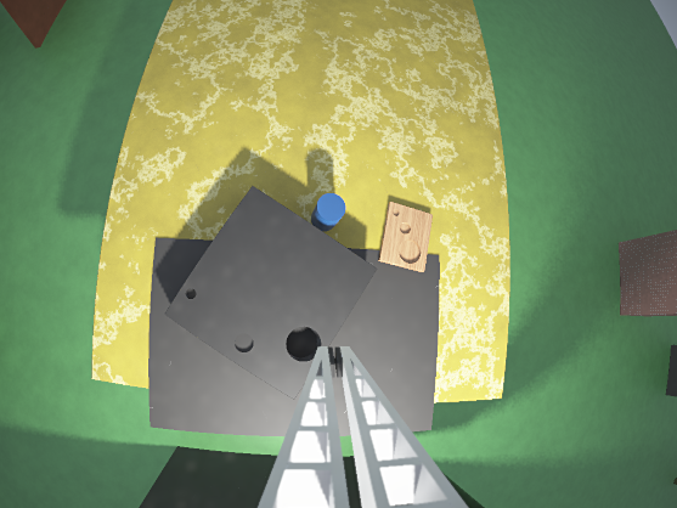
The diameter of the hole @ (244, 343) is 1 in.
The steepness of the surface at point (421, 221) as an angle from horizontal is 0 deg.
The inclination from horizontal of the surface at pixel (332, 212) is 1 deg.
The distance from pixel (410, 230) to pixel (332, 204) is 6 in.
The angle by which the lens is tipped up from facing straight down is 15 deg.
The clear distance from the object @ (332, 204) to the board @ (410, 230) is 3 in.
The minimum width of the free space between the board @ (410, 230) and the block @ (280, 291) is 1 in.
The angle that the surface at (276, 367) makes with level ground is 0 deg.
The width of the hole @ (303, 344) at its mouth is 2 in.
